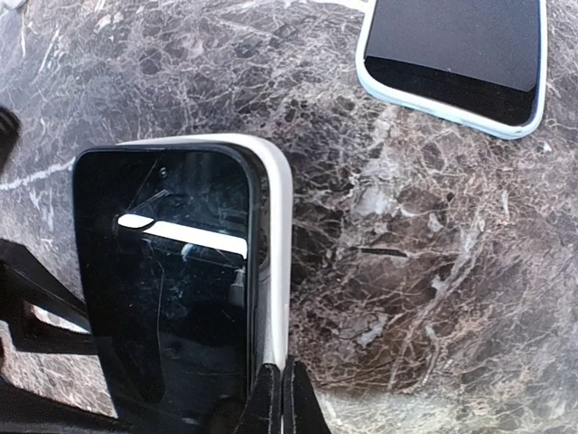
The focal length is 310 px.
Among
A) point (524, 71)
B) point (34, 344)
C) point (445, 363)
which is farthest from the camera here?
point (34, 344)

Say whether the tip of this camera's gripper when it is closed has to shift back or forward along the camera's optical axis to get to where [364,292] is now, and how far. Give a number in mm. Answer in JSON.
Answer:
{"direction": "forward", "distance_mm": 18}

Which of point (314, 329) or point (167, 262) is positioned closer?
point (167, 262)

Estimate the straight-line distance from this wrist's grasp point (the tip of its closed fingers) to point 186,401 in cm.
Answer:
3.9

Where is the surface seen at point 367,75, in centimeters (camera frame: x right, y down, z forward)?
(3.1, -5.1, 10.1)

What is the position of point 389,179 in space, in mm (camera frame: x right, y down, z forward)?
(40, -14, 109)

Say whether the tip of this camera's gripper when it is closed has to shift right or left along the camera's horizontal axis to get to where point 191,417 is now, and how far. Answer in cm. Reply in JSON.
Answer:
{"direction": "left", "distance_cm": 3.4}

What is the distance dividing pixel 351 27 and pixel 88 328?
18.9 centimetres

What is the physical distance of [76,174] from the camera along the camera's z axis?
9.1cm

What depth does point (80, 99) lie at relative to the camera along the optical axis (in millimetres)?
158

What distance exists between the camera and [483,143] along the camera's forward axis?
3.88 inches

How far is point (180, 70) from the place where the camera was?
0.135 m

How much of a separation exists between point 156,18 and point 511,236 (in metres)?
0.204

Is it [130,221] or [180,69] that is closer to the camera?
[130,221]

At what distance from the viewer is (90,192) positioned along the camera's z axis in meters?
0.090

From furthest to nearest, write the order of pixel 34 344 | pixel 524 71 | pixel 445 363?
pixel 34 344, pixel 445 363, pixel 524 71

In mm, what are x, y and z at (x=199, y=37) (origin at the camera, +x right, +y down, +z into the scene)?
(-41, -90, 133)

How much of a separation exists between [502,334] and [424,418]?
4.8cm

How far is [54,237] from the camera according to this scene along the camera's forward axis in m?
0.164

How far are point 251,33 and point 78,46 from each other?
0.456 ft

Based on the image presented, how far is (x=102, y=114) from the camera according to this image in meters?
0.151

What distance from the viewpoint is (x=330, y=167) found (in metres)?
0.116

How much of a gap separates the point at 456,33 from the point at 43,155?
0.807 feet

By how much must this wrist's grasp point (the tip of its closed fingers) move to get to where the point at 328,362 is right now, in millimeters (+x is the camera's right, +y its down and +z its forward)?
(19, 7, 22)

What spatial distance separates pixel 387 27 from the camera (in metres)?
0.097

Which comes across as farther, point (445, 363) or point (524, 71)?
point (445, 363)

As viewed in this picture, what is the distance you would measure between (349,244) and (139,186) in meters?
0.076
